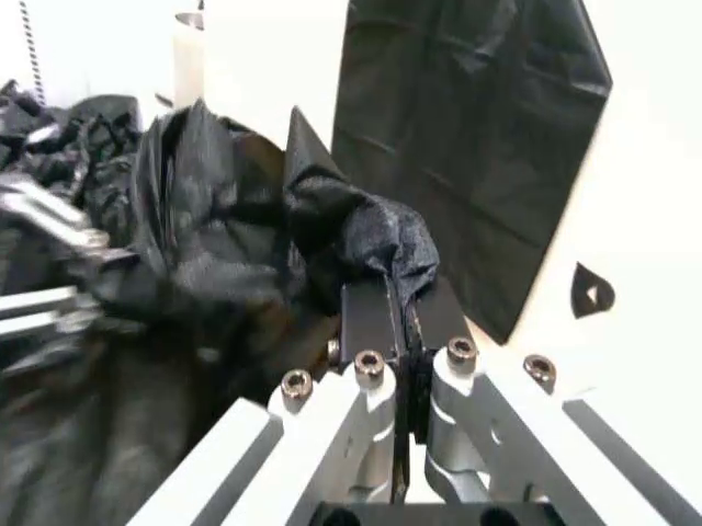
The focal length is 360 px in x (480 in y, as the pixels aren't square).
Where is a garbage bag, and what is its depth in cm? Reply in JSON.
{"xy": [472, 101], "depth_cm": 41.6}
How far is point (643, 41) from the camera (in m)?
0.336
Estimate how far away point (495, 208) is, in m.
0.432
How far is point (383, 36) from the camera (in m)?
0.453
